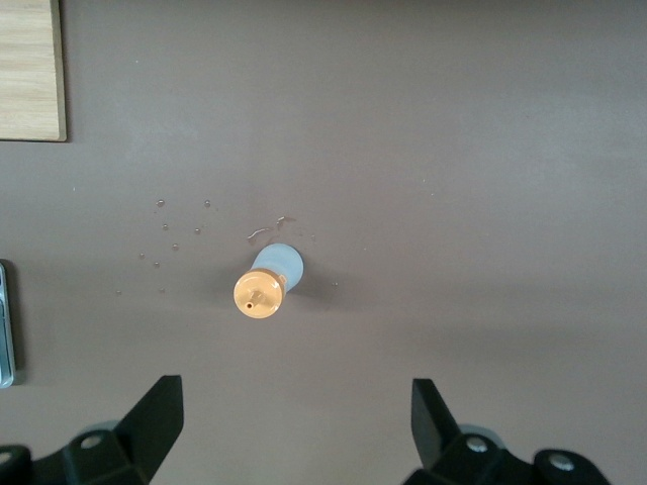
The bottle at (275, 273), left or right of the fingertips, and how much?
Looks like 4.3 cm to the left.

Distance from the jaw tips to the bottle at (275, 273) along the approach axis?
It's 27.7 cm.

